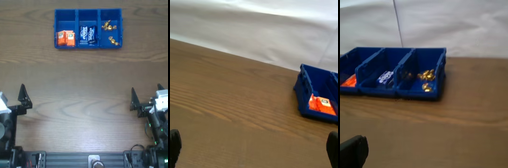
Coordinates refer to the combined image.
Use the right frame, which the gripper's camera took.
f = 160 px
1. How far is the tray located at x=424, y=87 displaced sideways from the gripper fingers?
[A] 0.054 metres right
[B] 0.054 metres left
[B]
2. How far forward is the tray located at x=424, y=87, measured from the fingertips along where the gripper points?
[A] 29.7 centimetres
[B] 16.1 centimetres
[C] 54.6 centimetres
[A]
